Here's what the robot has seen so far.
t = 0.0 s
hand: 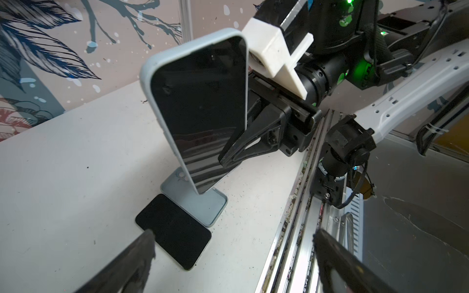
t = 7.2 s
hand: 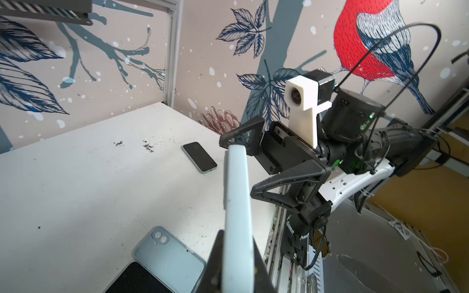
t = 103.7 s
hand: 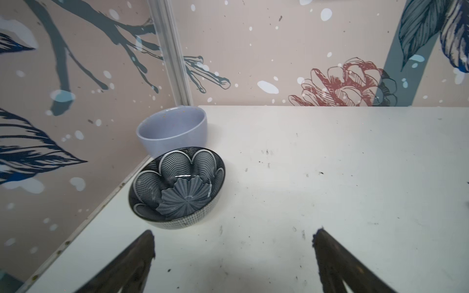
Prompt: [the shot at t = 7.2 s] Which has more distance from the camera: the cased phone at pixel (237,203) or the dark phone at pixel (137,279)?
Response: dark phone

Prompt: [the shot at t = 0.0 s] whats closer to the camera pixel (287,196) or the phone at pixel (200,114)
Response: phone at pixel (200,114)

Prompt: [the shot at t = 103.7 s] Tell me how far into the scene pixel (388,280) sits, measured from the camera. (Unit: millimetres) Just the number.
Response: 154

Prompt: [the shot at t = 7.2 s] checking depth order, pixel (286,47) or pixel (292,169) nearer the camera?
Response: pixel (292,169)

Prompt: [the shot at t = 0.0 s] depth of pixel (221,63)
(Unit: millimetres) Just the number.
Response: 104

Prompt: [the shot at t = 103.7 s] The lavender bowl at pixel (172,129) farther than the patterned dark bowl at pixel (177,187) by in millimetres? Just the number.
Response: 97

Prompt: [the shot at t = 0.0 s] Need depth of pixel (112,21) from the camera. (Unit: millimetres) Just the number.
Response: 562

